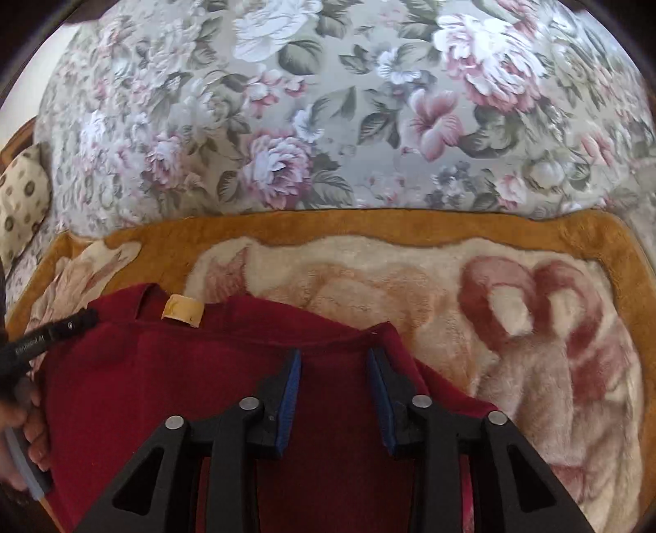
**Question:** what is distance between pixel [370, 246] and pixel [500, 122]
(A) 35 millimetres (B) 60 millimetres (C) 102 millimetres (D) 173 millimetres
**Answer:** D

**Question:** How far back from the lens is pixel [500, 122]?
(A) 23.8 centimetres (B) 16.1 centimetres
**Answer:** B

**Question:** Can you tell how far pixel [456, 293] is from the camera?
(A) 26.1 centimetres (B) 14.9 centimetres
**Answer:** B

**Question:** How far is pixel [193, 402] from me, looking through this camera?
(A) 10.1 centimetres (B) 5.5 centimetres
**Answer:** A

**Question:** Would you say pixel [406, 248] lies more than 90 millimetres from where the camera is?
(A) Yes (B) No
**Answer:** A

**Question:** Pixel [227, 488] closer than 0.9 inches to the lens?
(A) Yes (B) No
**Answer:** B

